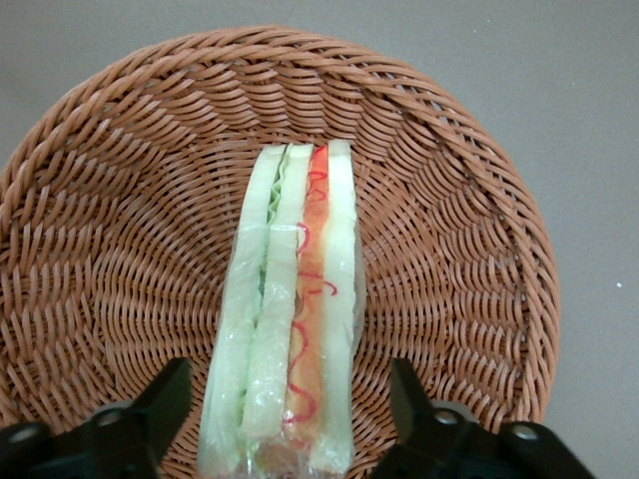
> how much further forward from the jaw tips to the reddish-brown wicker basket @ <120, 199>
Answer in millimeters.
About 75 millimeters
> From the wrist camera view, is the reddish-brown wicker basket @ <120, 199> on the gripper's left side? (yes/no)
Yes
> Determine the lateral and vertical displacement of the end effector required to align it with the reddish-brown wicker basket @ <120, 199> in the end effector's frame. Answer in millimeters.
Left 105 millimeters, up 68 millimeters
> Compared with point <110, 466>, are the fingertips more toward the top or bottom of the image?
Top
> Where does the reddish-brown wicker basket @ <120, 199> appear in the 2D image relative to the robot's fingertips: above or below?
Above
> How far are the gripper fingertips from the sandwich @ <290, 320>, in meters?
About 0.037 meters
